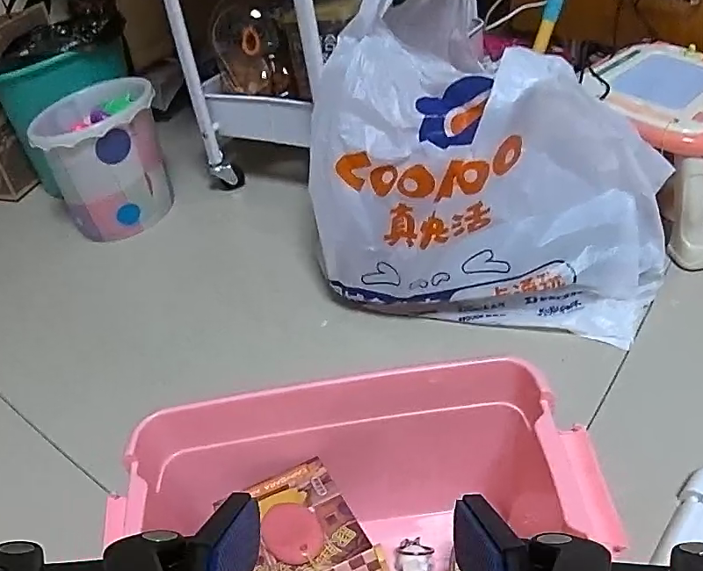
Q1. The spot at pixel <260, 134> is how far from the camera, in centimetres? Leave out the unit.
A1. 85.9

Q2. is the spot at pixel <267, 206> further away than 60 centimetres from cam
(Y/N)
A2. Y

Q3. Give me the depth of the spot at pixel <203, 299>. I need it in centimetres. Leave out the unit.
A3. 76.4

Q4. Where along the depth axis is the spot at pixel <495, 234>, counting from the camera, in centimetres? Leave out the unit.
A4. 61.2

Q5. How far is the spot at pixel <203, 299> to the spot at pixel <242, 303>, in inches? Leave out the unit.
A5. 2.1

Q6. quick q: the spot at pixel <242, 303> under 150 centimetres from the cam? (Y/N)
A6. Y

